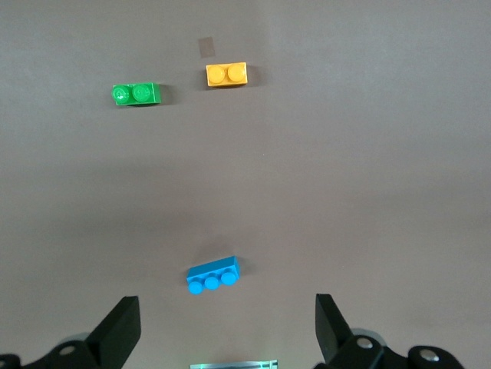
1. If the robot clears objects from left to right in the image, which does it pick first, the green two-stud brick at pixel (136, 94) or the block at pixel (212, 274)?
the green two-stud brick
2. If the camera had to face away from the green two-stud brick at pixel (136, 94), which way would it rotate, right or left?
right
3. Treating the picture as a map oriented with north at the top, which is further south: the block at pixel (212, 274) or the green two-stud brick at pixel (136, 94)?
the block
